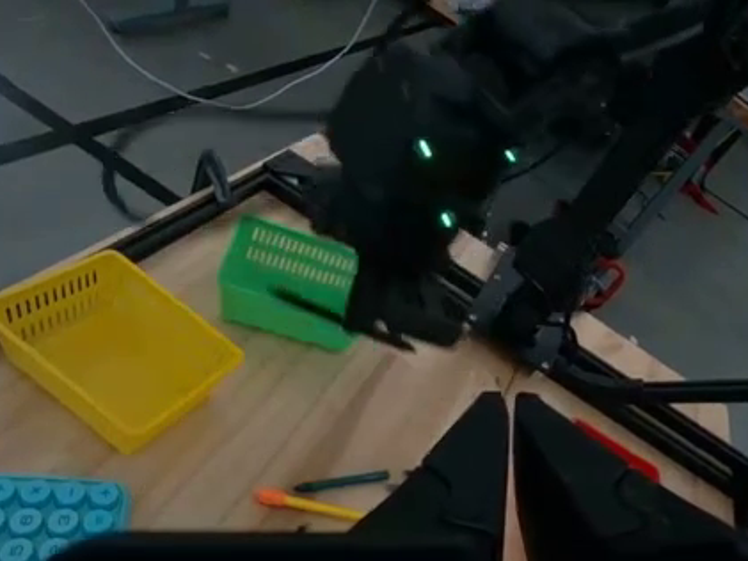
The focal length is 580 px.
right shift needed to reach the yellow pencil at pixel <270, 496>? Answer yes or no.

no

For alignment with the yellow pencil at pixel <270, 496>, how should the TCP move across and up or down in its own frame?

left: 0.165 meters and down: 0.231 meters

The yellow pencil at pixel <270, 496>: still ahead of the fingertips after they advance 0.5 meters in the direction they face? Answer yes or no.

no

